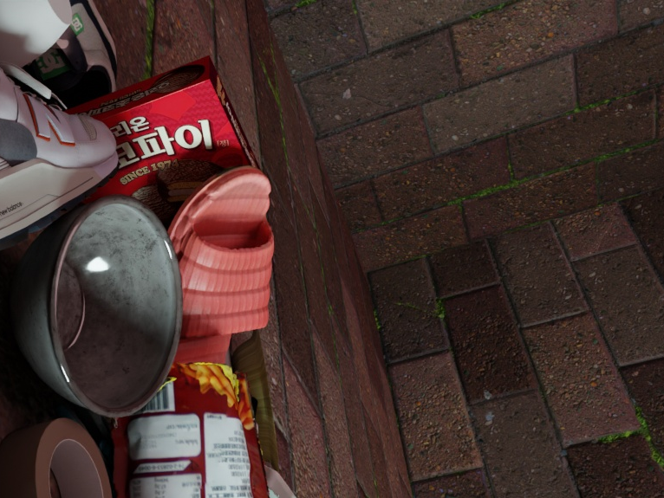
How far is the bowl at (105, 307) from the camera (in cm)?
53.5
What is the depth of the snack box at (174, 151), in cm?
66.7
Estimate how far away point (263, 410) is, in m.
0.910
